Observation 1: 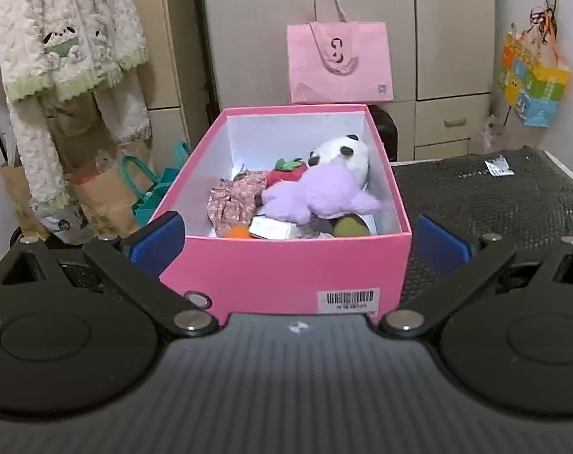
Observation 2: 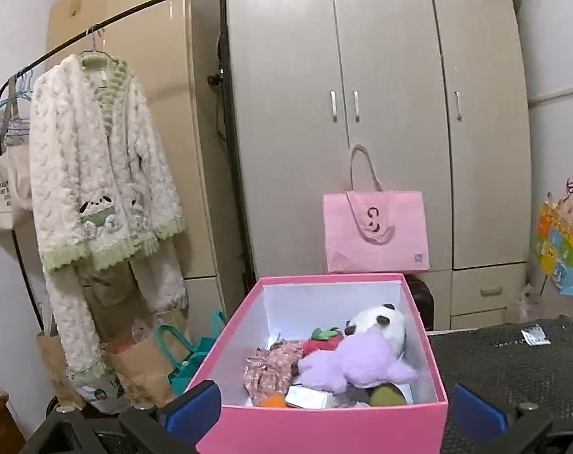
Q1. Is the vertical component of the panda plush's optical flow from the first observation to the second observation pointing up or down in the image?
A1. Down.

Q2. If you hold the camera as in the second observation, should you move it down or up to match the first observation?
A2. Down.

